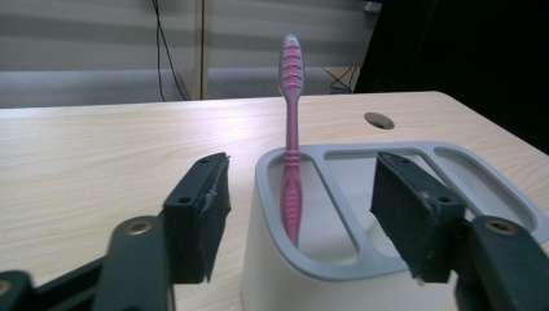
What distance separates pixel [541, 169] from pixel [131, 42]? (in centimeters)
about 140.0 cm
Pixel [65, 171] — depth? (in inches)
about 10.1 in
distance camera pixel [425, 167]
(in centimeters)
about 18.0 cm
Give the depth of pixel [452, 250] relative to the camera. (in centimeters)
about 7.1 cm
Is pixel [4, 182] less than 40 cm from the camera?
yes
